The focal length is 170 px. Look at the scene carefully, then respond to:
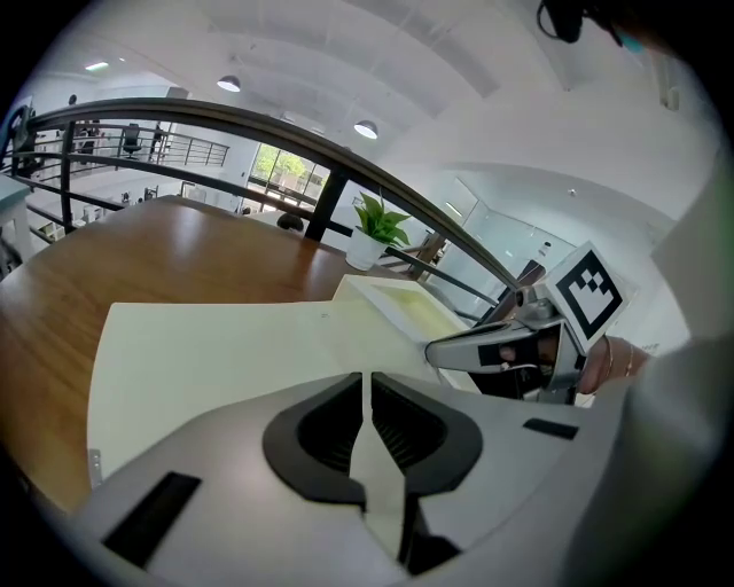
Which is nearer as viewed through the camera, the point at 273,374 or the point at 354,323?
the point at 273,374

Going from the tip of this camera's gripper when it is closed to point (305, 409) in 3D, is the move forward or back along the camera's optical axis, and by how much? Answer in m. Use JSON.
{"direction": "back", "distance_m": 0.053}

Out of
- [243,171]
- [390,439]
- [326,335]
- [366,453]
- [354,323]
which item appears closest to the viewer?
[390,439]

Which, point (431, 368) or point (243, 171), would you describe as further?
point (243, 171)

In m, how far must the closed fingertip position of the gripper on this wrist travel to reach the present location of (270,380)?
0.104

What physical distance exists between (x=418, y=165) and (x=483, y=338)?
13.311 feet

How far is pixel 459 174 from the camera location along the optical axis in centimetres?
289.3

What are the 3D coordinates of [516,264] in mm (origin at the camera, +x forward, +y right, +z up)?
(2751, 2943, 541)

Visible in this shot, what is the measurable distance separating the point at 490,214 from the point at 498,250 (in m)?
0.999

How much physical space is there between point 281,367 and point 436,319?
313 mm

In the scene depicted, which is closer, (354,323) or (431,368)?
(431,368)

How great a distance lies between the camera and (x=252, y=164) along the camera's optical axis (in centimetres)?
396.7

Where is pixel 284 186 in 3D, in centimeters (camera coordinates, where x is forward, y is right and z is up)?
(467.5, -254.7, 332.5)

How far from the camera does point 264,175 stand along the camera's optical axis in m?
4.327

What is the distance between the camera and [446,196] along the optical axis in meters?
3.117

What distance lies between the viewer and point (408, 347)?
0.191 m

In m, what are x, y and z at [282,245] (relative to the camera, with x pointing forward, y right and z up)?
(0.373, -0.193, 0.107)

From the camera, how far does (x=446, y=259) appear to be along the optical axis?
4.021 meters

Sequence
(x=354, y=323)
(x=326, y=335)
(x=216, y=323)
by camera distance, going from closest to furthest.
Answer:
(x=216, y=323) < (x=326, y=335) < (x=354, y=323)

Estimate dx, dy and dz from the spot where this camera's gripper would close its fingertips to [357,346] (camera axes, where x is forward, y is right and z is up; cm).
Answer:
(12.0, -2.0, -2.2)

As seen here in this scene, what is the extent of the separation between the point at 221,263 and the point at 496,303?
153.1 cm

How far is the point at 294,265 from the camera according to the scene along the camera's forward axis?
1.073 ft

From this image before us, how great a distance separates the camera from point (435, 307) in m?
0.364

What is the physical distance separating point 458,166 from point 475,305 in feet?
8.831

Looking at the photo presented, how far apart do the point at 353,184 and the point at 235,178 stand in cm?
610.2

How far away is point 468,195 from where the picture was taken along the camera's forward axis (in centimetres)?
322.6

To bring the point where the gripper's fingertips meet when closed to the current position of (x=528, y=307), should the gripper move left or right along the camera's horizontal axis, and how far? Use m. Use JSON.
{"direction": "right", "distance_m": 0.156}
